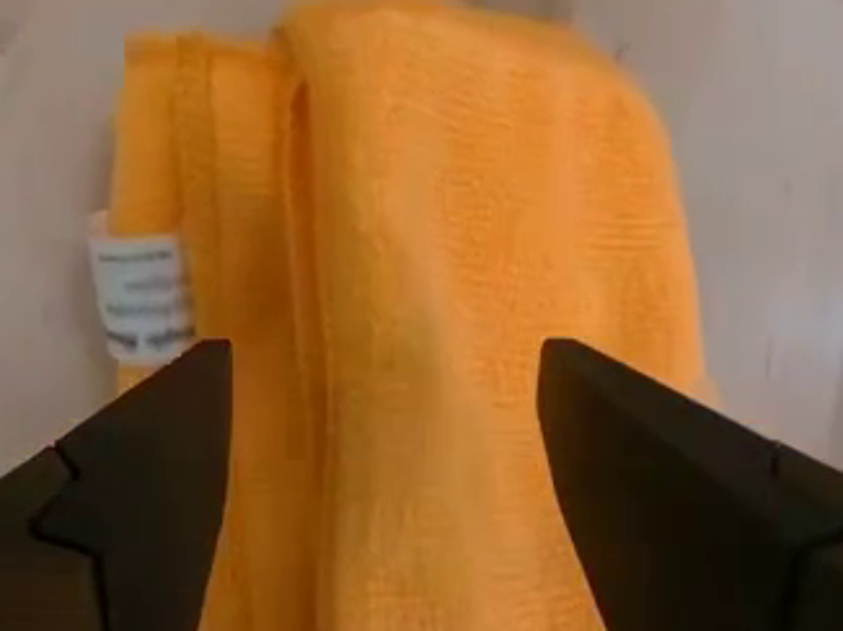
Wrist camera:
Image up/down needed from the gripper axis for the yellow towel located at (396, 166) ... up
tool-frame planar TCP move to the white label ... left: 0.039 m and up: 0.005 m
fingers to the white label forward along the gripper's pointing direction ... 0.023 m
